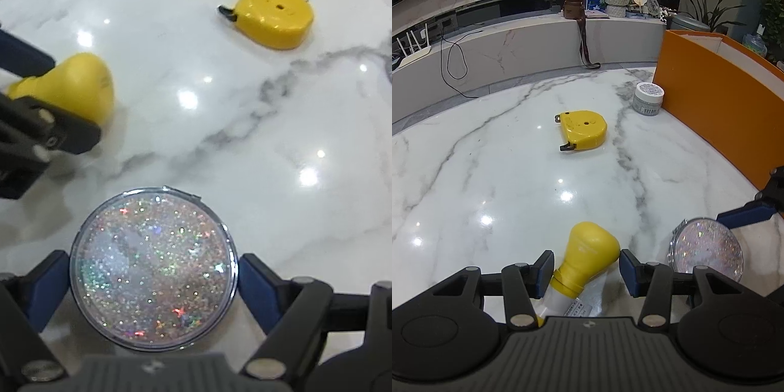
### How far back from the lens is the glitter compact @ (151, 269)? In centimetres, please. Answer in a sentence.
It's about 13.4 cm away.

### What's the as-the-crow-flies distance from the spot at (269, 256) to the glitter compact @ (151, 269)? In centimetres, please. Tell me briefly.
Around 7.8 cm, point to point.

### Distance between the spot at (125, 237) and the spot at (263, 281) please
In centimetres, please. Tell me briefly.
About 5.3 cm apart.

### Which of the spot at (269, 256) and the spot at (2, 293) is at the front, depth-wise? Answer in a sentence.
The spot at (2, 293) sits closer.

